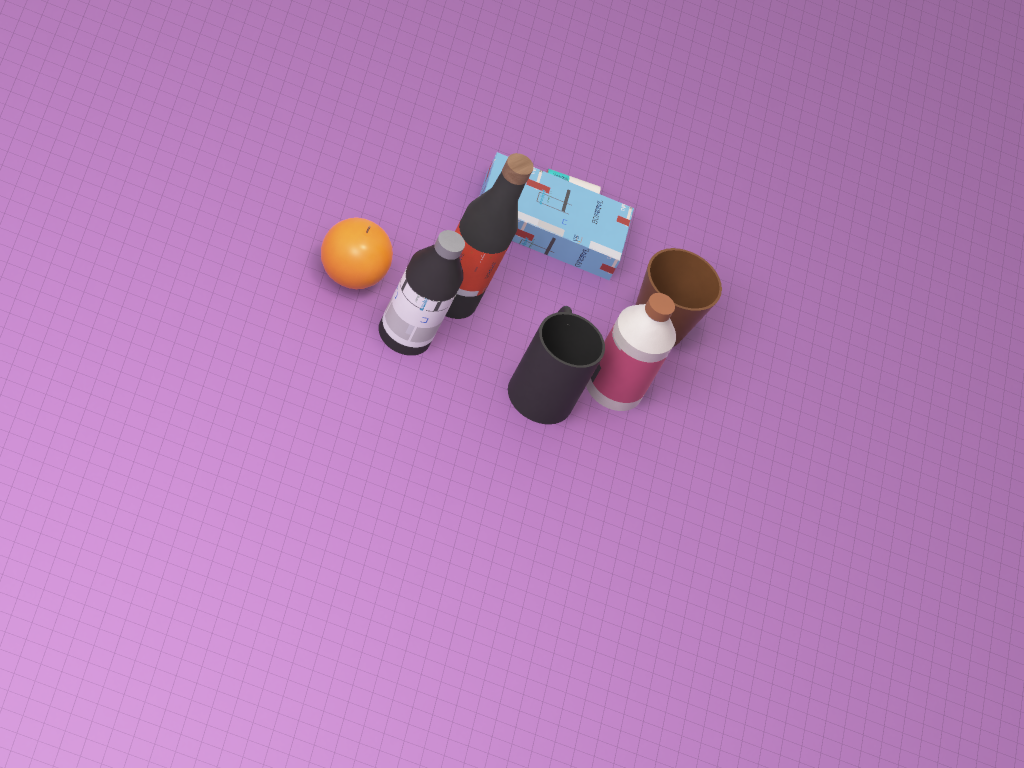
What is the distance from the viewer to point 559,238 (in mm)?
4153

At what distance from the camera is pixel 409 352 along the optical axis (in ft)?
13.149

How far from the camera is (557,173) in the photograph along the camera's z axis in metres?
4.237

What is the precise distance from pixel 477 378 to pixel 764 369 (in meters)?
0.361

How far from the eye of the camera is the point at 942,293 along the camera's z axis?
4359 mm

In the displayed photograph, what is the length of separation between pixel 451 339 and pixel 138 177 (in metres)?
0.388

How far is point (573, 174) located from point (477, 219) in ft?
1.097

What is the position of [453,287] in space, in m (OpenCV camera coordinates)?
(-0.063, -0.104, 3.936)

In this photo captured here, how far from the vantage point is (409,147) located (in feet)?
13.807

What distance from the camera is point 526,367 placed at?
3982mm

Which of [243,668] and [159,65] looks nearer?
[243,668]

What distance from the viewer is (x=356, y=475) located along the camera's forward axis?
12.739ft

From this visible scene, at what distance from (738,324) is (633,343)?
0.260 metres

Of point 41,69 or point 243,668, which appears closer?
point 243,668

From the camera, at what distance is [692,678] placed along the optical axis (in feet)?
12.689

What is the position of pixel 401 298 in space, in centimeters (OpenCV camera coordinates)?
(-11.9, -9.2, 396.2)
